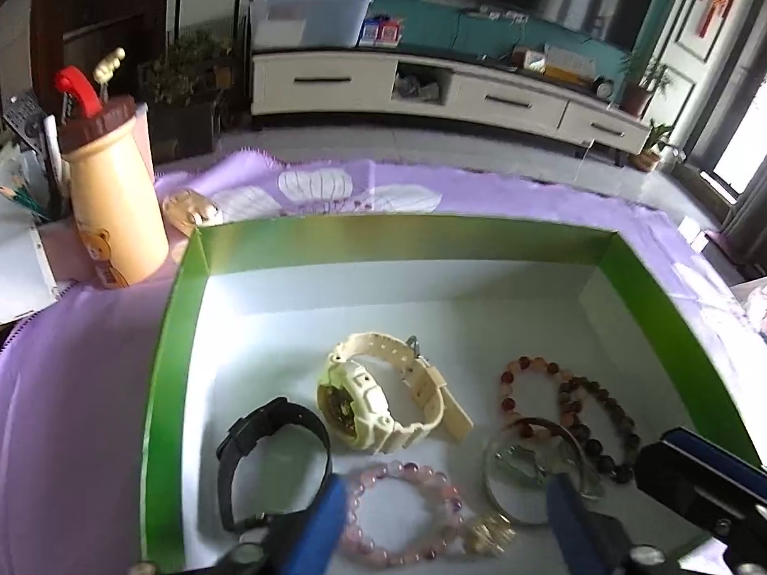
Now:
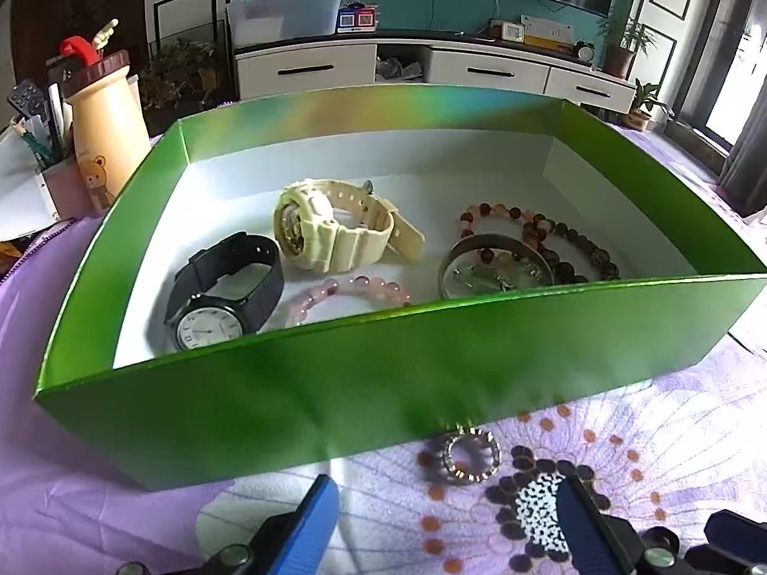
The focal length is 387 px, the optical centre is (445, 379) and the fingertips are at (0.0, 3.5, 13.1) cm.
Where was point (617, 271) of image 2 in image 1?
[638, 443]
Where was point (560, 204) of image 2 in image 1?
[593, 348]
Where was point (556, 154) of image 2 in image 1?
[594, 283]
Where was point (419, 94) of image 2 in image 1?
[463, 223]
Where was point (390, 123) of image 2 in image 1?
[432, 253]
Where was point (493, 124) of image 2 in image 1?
[536, 255]
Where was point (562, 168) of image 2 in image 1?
[597, 299]
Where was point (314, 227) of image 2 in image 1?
[370, 427]
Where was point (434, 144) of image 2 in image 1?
[475, 274]
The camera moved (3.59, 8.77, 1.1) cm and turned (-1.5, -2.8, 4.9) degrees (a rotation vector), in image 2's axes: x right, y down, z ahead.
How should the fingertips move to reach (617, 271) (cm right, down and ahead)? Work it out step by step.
Same point in image 1: (638, 443)
Lens distortion: too large to triangulate
Estimated depth ≈ 20.7 cm
Right of the camera ≈ 10.1 cm
Down from the camera ≈ -6.4 cm
Offset = (right, down, depth) - fingertips = (10.1, -6.4, 20.7) - (0.0, 3.5, 13.1) = (10.1, -9.9, 7.6) cm
If I closed now, would that point be between the fingertips? no
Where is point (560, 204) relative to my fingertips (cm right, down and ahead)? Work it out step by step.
Same point in image 1: (593, 348)
Lens distortion: too large to triangulate
Estimated depth ≈ 25.6 cm
Right of the camera ≈ 8.5 cm
Down from the camera ≈ -12.9 cm
Offset = (right, down, depth) - fingertips = (8.5, -12.9, 25.6) - (0.0, 3.5, 13.1) = (8.5, -16.4, 12.5) cm
If I closed now, would that point be between the fingertips? no
